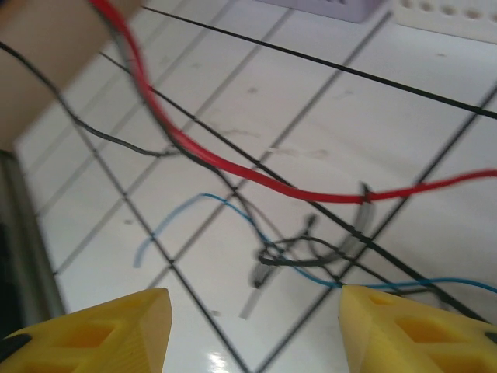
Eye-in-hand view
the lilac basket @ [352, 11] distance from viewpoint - 24.1 centimetres
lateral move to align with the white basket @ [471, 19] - right by 13.2 centimetres
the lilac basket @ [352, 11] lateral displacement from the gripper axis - right by 8.0 centimetres
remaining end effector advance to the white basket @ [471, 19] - 14.3 centimetres
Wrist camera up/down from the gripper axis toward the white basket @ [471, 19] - up
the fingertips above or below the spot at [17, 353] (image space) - above
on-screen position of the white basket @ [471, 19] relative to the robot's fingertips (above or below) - above
